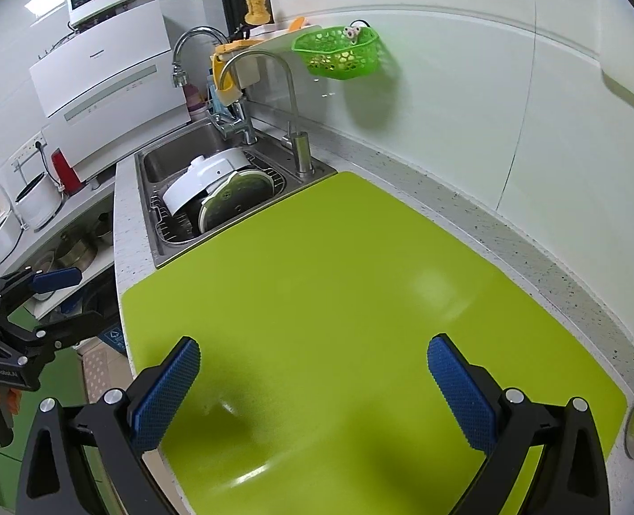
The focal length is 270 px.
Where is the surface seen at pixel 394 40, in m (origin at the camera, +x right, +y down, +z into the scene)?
(0.121, -0.335, 0.311)

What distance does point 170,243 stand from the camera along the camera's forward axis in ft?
1.524

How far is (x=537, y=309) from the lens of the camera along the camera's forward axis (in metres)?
0.292

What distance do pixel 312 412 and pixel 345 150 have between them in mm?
504

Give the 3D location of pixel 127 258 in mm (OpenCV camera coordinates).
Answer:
(-376, 1, 448)

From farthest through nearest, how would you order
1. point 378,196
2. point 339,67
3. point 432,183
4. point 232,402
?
point 378,196 > point 432,183 > point 339,67 > point 232,402

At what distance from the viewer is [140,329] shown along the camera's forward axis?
338mm

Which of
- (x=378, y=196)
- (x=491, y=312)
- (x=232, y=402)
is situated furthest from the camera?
(x=378, y=196)

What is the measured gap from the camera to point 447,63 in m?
0.271

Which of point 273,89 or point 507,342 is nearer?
point 507,342

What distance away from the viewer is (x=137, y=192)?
627 mm

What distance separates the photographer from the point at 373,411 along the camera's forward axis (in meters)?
0.250

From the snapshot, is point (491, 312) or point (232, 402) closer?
point (232, 402)

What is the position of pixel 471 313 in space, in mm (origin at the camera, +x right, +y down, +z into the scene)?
(200, 72, 309)

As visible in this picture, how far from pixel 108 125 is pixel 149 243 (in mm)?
699

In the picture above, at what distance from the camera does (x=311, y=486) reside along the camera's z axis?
0.657 ft

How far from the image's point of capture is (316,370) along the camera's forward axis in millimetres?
288

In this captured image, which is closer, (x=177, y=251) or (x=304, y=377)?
(x=304, y=377)

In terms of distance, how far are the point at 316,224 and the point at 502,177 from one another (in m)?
0.301

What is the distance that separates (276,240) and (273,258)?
38 millimetres

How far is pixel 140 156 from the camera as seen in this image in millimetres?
837

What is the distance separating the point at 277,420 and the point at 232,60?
20.04 inches

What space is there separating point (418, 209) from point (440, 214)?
1.57 inches
